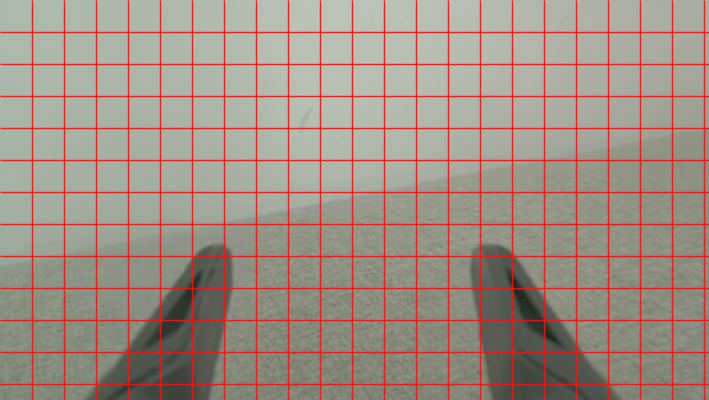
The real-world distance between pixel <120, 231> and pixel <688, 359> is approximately 37.8 cm.
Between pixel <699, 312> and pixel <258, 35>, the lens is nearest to pixel <699, 312>.
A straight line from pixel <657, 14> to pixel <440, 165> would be 26.5 cm long.
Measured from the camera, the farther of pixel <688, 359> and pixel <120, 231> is pixel <120, 231>.
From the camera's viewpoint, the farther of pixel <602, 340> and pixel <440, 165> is pixel <440, 165>.
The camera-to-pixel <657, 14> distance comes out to 59.8 cm.
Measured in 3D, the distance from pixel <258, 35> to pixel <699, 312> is 33.5 cm.
